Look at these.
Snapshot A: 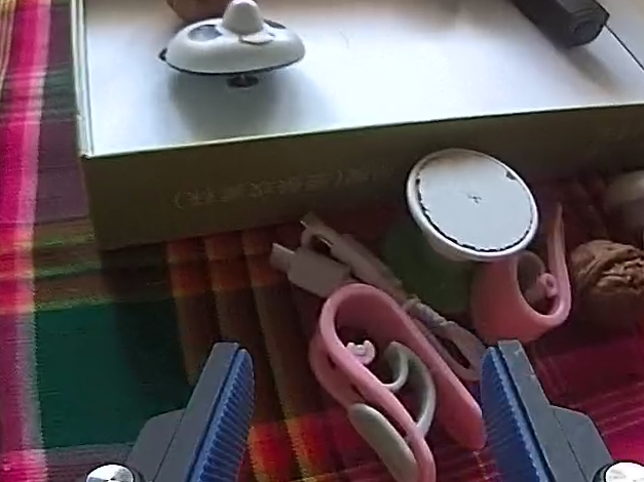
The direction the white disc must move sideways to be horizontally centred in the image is left.
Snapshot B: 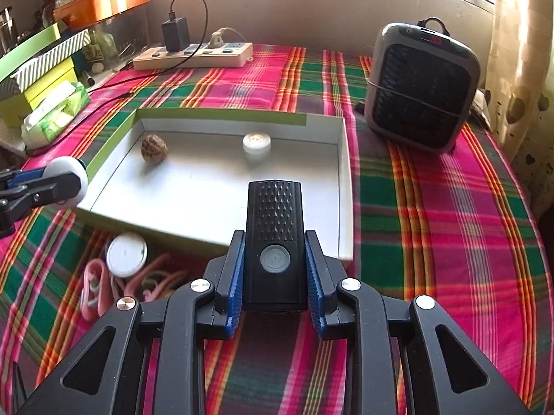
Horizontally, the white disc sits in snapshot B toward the left.
